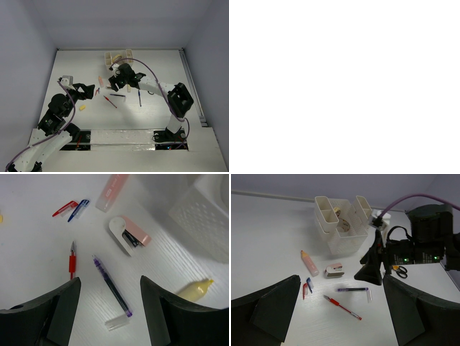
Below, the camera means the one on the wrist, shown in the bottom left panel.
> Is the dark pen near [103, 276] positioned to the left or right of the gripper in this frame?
left
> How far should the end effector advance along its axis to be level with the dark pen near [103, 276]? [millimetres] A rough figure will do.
52
